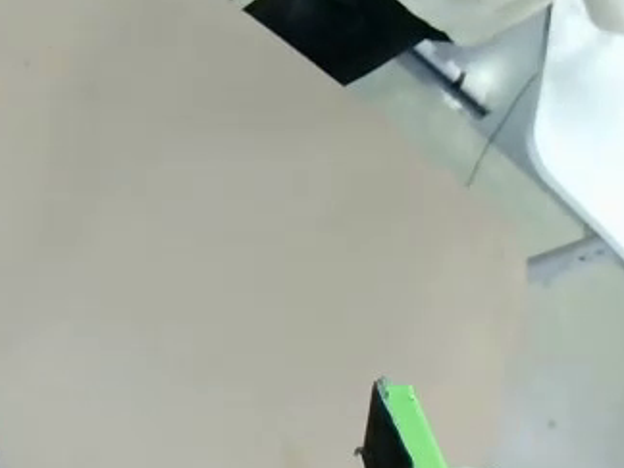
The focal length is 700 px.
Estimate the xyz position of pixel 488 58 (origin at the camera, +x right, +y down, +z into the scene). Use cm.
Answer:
(56.8, -54.1, 212.0)

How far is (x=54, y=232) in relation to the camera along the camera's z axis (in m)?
0.460

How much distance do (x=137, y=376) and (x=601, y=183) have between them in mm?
683

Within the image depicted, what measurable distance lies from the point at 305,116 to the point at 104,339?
26.8 centimetres

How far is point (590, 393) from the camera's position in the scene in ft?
7.035

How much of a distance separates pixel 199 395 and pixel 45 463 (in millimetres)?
121

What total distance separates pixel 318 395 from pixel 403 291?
0.424 ft

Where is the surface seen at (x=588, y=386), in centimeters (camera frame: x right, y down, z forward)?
(91.7, 49.7, 214.8)

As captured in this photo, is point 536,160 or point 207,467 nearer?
point 207,467

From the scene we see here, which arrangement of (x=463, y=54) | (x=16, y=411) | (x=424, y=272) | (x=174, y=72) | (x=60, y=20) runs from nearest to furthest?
(x=16, y=411)
(x=60, y=20)
(x=174, y=72)
(x=424, y=272)
(x=463, y=54)

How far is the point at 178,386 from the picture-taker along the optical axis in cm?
48.1

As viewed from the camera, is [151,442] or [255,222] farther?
[255,222]

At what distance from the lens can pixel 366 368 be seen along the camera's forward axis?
573mm

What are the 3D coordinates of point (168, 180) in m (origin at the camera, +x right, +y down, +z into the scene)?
(-0.108, -0.041, 0.520)

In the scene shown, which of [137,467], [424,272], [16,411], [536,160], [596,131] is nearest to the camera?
[16,411]

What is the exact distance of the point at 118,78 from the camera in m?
0.518

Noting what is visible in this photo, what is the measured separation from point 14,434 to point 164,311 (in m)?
0.139

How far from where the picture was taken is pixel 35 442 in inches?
16.38

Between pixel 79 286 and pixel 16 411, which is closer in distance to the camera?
pixel 16 411

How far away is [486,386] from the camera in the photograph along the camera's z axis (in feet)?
2.115

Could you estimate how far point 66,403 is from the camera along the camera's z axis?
0.434 m

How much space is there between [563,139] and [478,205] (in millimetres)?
241

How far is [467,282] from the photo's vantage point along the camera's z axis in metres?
0.663
